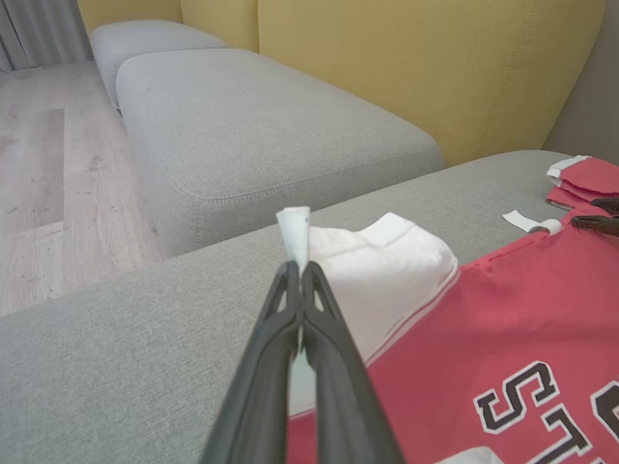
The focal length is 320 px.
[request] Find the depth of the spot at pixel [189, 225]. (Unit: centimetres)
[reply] About 46.3 centimetres.
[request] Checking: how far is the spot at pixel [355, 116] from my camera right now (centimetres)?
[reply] 66.2 centimetres or so.
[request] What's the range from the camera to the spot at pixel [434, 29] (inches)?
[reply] 26.9 inches or so.
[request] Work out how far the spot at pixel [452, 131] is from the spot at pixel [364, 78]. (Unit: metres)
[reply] Estimated: 0.315 metres.
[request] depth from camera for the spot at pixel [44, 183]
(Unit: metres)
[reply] I'd say 1.066 metres.
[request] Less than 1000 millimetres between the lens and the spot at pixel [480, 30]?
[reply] yes
